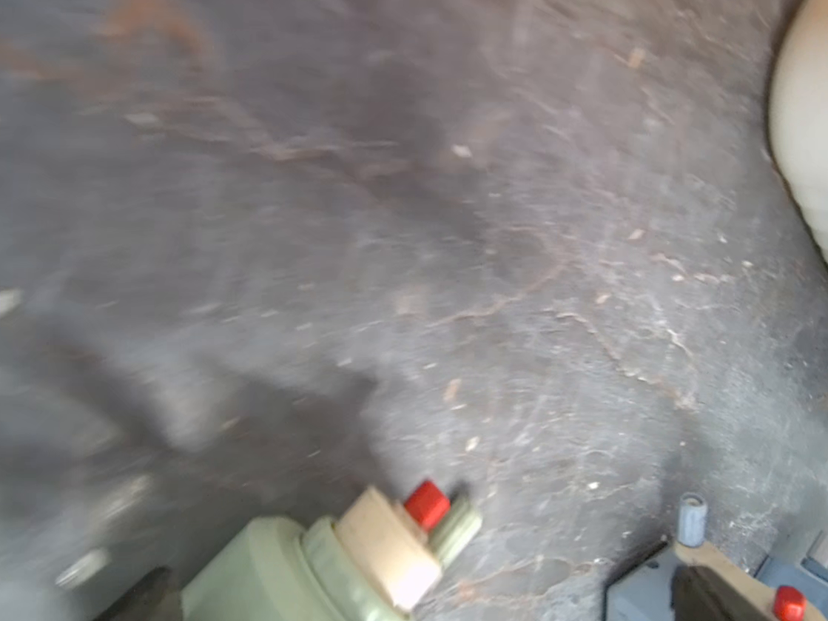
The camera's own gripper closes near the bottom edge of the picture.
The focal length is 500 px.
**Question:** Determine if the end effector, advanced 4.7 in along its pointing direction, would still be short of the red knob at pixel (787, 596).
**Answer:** no

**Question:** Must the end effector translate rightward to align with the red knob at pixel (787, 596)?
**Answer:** yes

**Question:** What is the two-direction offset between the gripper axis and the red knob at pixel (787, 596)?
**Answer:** right by 5.0 in and down by 2.8 in

